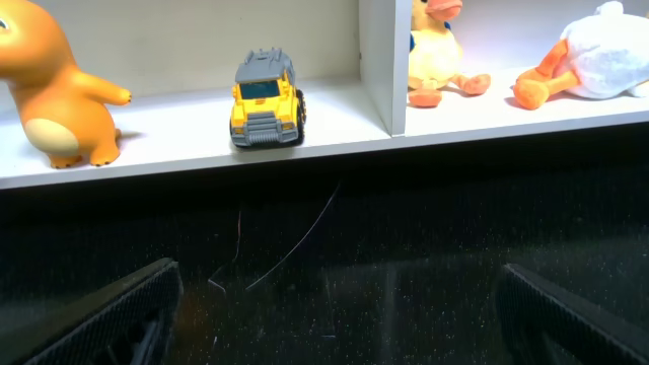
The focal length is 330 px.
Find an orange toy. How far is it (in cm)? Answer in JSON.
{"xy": [62, 95], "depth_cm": 26.8}
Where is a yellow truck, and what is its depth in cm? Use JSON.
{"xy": [269, 110], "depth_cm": 24.7}
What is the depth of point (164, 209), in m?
0.398
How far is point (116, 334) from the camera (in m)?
0.072
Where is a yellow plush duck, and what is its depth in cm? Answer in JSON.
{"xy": [436, 52], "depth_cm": 33.3}
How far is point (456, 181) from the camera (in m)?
0.392
